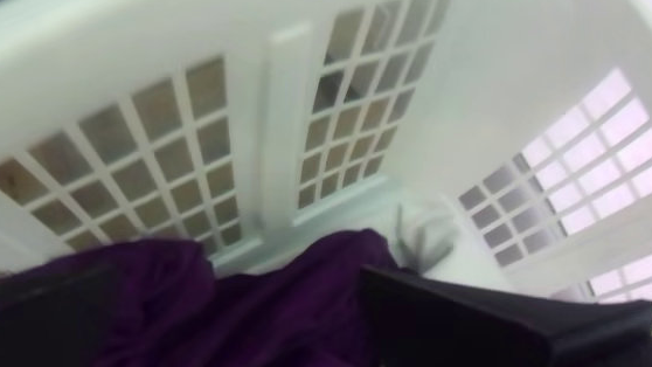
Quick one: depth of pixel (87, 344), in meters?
0.077
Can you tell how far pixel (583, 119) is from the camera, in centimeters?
24.3
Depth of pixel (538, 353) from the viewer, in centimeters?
5.2
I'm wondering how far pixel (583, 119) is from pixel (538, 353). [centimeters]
25.4
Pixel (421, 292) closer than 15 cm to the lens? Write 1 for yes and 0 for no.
1
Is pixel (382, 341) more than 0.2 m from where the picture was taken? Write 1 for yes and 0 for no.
0
